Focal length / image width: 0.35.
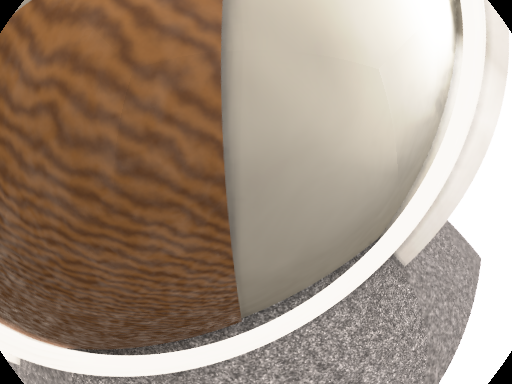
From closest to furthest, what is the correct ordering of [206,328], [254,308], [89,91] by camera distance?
[89,91] < [206,328] < [254,308]

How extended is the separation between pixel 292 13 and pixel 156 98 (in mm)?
205

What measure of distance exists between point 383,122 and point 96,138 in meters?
0.582

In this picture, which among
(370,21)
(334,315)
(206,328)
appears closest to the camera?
(370,21)

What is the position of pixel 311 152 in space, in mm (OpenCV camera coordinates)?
(104, -74, 325)

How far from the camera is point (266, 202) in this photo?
353mm

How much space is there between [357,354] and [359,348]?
0.145 ft

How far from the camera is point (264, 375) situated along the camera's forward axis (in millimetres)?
641

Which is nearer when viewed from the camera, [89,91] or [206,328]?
[89,91]

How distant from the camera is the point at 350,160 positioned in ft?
1.318

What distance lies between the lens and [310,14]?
15.9cm

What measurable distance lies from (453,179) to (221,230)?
1.438 metres

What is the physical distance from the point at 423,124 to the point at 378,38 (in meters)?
0.614

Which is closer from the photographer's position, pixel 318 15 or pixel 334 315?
pixel 318 15

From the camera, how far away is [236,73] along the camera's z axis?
18.6 centimetres

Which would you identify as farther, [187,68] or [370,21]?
[370,21]

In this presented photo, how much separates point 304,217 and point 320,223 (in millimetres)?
106

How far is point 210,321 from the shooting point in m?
0.670

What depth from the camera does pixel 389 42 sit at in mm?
225

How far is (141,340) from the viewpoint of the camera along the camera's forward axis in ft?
1.891

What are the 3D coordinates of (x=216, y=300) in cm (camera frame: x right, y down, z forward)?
(-13.1, 35.9, 51.7)

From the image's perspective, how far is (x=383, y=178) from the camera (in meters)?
0.589

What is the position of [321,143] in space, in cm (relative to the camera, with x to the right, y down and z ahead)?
(12.5, -9.2, 32.2)
